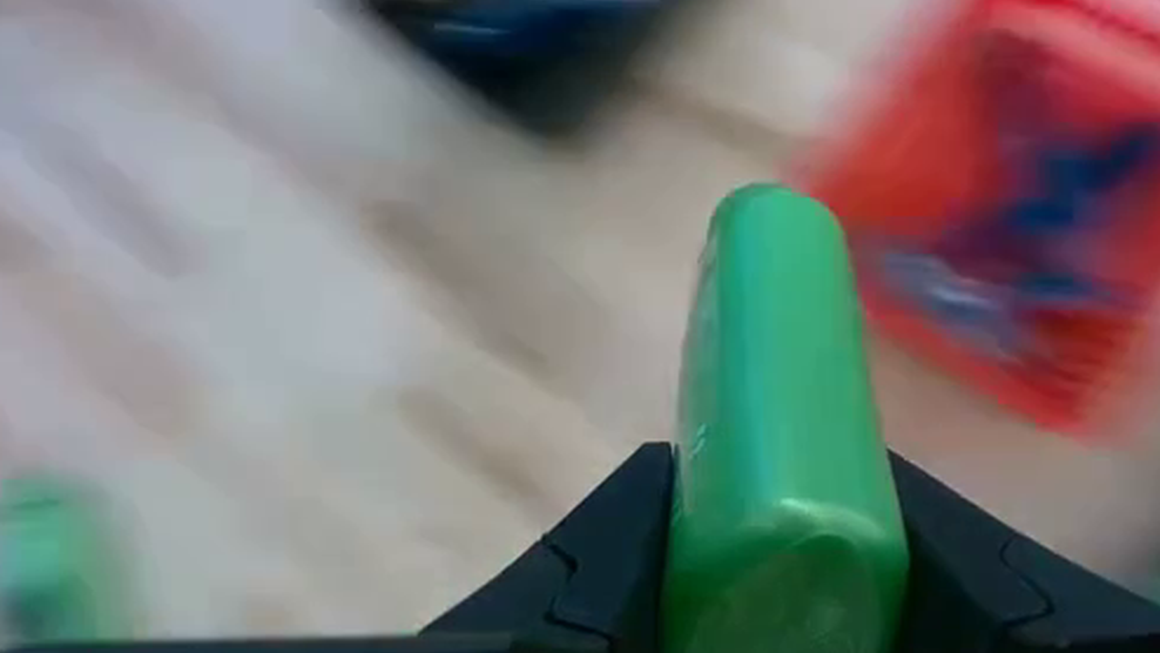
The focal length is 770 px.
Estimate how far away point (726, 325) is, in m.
0.098
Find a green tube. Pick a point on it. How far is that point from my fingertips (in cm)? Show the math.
Where the fingertips would meet: at (768, 485), depth ≈ 10.9 cm
Green tube: at (783, 590), depth ≈ 7.7 cm
Ahead = object depth − fingertip depth = 7.7 − 10.9 = -3.2 cm
Right of the fingertips ≈ -0.2 cm
Down from the fingertips ≈ 0.5 cm
Straight-line distance = √(ahead² + right² + down²) = √((-3.2)² + (-0.2)² + 0.5²) = 3.2 cm
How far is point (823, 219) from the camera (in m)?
0.117
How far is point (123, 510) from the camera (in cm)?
33.8
